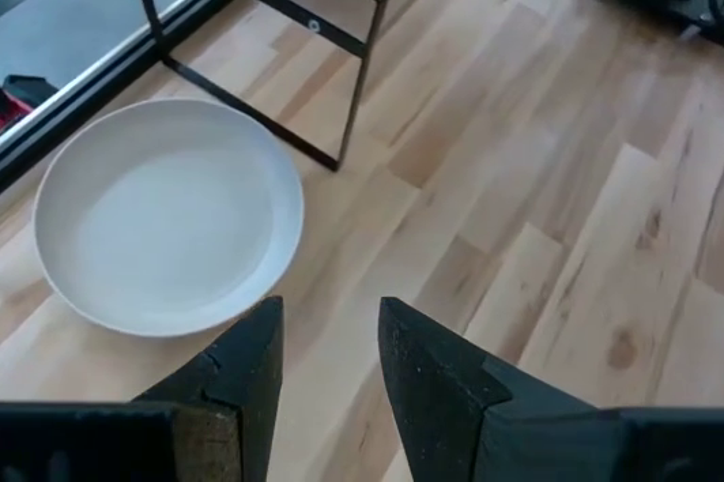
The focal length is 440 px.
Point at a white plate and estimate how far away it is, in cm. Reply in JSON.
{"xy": [168, 209], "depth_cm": 36.2}
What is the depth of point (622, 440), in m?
0.038
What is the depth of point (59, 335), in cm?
31.6
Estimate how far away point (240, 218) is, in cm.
36.2
